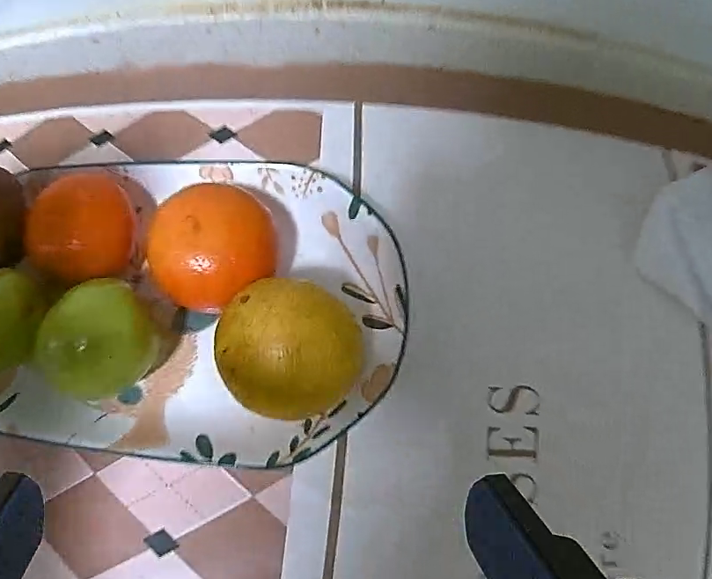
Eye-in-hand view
Can you measure the floral oval plate at [371, 231] to point [145, 194], in mm? A rough figure will do.
126
distance from camera to the floral oval plate at [371, 231], in mm? A rough figure will do.
272
please estimate depth for point [509, 442]
Measure in mm. A rough figure will do.
263
What's the range from the camera to point [400, 386], in mm? A rough figure will do.
270
How much more distant than point [51, 568] is point [578, 178], in mm? A rough figure will do.
103
Along the viewing direction, how far away is point [145, 194], in mm? A rough figure will do.
282
Camera distance of point [487, 201], in mm? A rough figure will do.
314
For this image, is point [431, 228] less than 100 millimetres away from the camera?
No.
